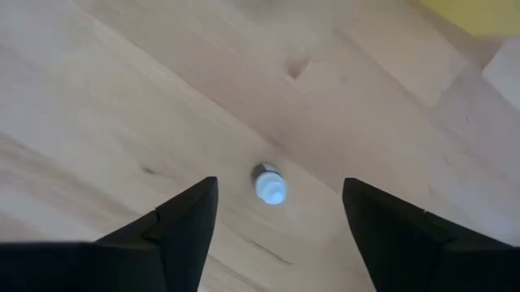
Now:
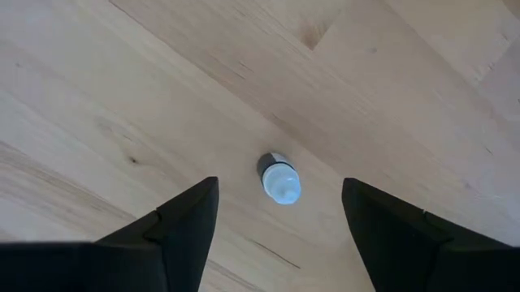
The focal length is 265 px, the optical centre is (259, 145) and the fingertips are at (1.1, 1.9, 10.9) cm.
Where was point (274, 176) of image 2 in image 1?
[265, 182]
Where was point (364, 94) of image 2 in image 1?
[339, 114]
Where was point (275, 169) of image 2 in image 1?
[266, 176]
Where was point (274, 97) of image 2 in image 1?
[264, 117]
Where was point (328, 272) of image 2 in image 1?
[316, 267]
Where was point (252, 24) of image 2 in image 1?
[246, 59]
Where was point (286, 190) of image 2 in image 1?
[274, 193]
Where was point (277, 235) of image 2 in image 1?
[268, 234]
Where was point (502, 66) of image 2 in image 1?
[452, 93]
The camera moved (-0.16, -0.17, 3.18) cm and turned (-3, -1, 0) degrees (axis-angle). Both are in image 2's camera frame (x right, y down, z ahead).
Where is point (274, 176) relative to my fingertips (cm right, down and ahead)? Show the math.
Same point in image 1: (265, 182)
Lens distortion: small
Corrected for the turn = (265, 182) rotated by (3, 1, 0) degrees = (270, 168)
Shift in y = 168 - 176 = -8 px, too small to triangulate
Depth by eye ≈ 12.8 cm
Right of the camera = (x - centre x) · depth / focal length = (274 - 259) · 12.8 / 265 = 0.7 cm
Down from the camera = (y - centre y) · depth / focal length = (176 - 145) · 12.8 / 265 = 1.5 cm
Offset = (right, down, depth) - fingertips = (0.7, 1.5, 12.8) - (1.1, 1.9, 10.9) = (-0.4, -0.4, 1.9) cm
Between the fingers? no
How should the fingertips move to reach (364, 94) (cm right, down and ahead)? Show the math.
Same point in image 1: (339, 114)
Lens distortion: small
Corrected for the turn = (339, 114) rotated by (3, 1, 0) degrees = (345, 100)
Shift in x = 345 - 364 = -19 px
Pixels from centre = 345 - 259 = 86 px
Depth = (focal length · move right - pixels from centre · move ahead) / shift = (265 · (-0.16) - 86 · 3.18) / (-19) = (-42.4 - 273.48) / (-19) = -315.88 / (-19) = 16.6 cm
Right of the camera = (x - centre x) · depth / focal length = (364 - 259) · 16.6 / 265 = 6.6 cm
Down from the camera = (y - centre y) · depth / focal length = (94 - 145) · 16.6 / 265 = -3.2 cm
Offset = (right, down, depth) - fingertips = (6.6, -3.2, 16.6) - (1.1, 1.9, 10.9) = (5.5, -5.1, 5.7) cm
Between the fingers? no
